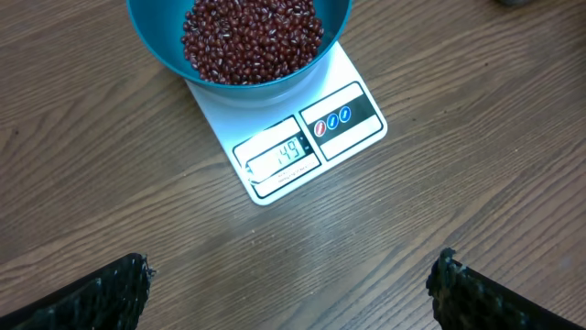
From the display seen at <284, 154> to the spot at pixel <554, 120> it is 298 mm.
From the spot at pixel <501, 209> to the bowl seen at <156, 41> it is 357 mm.
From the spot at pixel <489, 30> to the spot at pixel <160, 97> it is 374 mm.
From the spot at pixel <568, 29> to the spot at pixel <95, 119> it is 533 mm.
